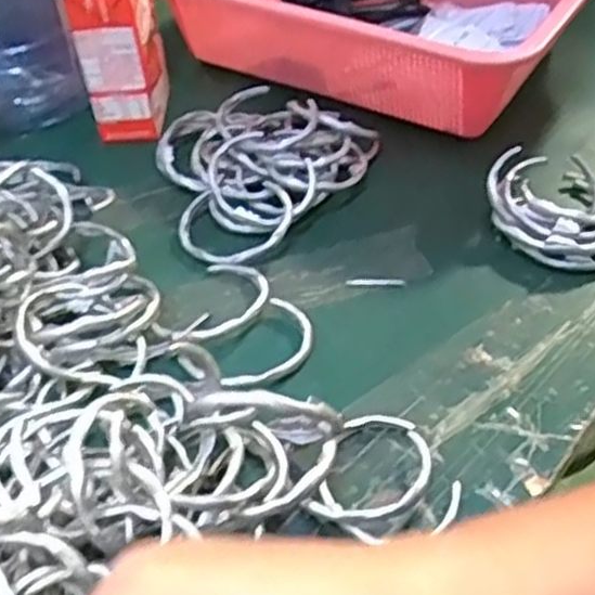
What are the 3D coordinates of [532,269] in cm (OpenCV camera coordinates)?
(13.0, -1.6, 44.8)

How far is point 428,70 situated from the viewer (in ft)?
1.63

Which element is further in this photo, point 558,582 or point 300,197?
point 300,197

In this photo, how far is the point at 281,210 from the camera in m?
0.47

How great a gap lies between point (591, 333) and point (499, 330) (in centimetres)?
4.6

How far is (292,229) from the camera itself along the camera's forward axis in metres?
0.48

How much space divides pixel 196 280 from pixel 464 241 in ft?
0.51

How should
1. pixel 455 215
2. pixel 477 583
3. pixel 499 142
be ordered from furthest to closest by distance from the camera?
pixel 499 142
pixel 455 215
pixel 477 583

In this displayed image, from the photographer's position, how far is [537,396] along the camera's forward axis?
38.5cm

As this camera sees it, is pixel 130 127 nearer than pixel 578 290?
No

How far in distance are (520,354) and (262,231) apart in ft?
0.53

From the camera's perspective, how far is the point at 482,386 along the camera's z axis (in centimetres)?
39.3

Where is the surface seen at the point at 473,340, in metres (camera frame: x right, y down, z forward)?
(0.089, 0.022, 0.414)

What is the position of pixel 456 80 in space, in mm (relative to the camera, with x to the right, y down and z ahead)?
(97, -132, 488)

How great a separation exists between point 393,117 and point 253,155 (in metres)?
0.11

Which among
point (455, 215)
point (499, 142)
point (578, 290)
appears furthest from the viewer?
point (499, 142)

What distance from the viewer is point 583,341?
0.41m

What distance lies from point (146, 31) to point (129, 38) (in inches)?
1.66

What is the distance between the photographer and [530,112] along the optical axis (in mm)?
554

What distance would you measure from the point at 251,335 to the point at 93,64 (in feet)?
0.72

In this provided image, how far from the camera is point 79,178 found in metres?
0.51

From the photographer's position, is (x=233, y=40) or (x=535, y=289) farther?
(x=233, y=40)

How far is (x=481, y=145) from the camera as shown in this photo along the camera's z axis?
20.91 inches
